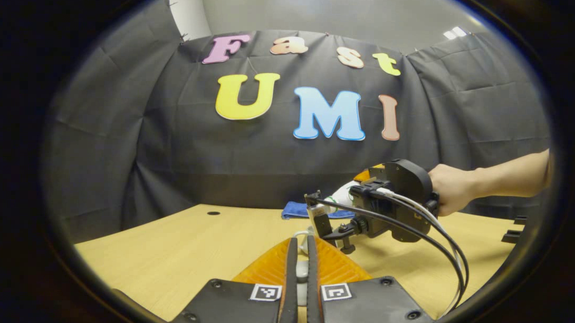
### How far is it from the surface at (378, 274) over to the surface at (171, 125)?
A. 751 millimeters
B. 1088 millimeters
B.

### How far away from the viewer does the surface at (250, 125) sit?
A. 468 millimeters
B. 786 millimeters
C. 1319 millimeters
B.

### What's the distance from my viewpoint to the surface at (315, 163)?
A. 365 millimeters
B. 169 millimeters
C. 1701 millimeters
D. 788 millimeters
D.

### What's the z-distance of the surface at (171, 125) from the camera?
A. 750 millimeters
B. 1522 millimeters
A.

